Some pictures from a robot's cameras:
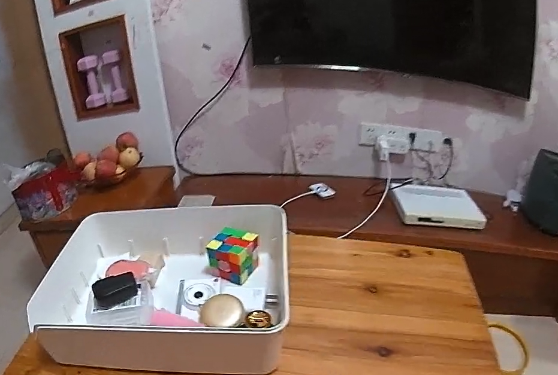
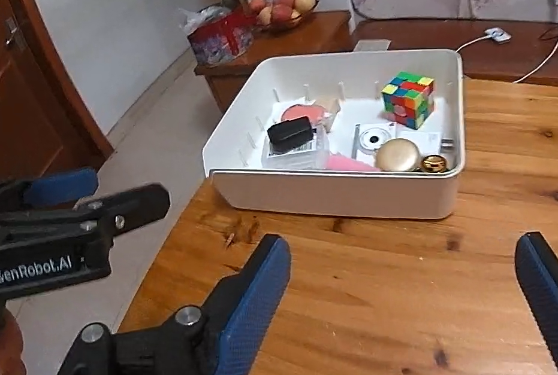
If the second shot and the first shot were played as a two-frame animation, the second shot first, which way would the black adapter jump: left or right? left
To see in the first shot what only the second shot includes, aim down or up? down
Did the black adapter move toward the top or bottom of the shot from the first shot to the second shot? top
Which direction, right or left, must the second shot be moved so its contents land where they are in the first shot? left
